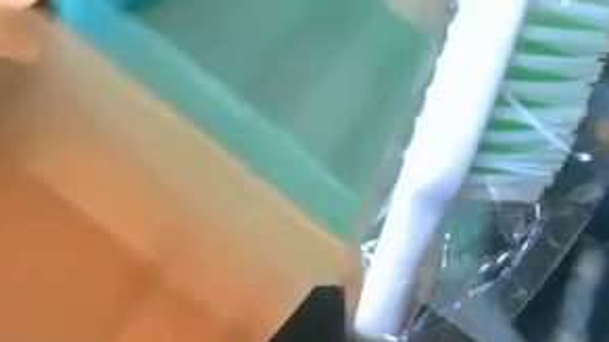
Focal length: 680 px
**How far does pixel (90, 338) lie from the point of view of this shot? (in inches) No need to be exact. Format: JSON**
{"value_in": 9}

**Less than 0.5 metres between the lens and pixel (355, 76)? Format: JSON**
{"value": true}

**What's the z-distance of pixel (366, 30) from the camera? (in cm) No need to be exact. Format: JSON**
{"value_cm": 43}

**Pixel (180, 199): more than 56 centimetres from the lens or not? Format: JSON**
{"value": false}

